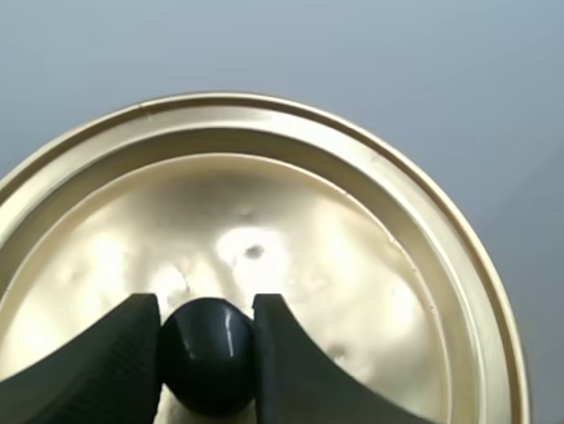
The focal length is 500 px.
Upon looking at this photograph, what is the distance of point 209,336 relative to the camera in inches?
4.67

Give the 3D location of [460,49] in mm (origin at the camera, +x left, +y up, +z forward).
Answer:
(-153, 139, 430)

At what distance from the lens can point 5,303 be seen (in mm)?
149

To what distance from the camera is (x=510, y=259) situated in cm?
54.5

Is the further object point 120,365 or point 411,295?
point 411,295

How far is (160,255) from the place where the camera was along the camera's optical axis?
15.6 centimetres

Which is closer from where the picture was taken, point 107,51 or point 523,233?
point 107,51

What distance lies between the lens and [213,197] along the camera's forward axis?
163 mm

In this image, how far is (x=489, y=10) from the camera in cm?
42.3

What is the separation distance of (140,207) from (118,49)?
0.794 ft

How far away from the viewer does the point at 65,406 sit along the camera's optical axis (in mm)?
71

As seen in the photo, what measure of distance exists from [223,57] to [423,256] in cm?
27.6

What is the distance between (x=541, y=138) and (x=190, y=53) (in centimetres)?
34.6

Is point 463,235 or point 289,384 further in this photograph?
point 463,235

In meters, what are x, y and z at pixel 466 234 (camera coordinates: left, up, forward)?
(-0.054, -0.007, 0.150)

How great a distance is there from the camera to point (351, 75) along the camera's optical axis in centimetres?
41.4

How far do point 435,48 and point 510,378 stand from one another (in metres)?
0.34

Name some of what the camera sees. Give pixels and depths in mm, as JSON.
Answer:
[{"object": "golden lid", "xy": [355, 256], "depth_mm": 158}]
